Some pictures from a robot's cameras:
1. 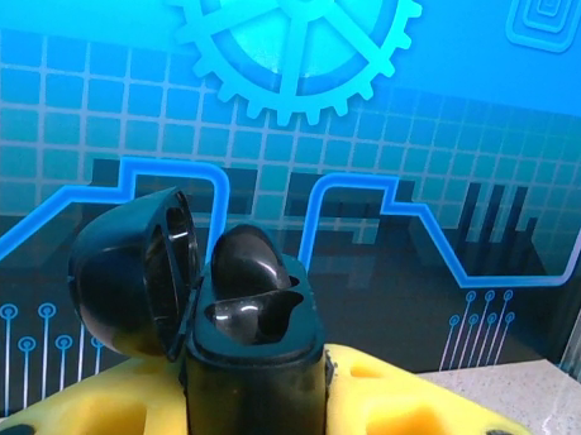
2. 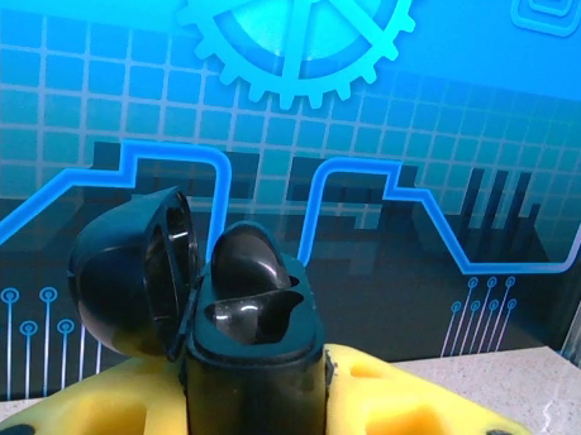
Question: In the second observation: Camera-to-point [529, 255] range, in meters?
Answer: 0.774 m

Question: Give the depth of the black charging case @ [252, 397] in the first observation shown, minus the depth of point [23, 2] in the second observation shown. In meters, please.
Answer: -0.335 m

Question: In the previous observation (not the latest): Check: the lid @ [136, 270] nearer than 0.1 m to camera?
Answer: yep

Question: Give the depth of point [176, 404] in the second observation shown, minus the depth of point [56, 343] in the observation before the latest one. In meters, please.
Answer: -0.446 m

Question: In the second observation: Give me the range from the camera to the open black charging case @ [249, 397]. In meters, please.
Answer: 0.065 m

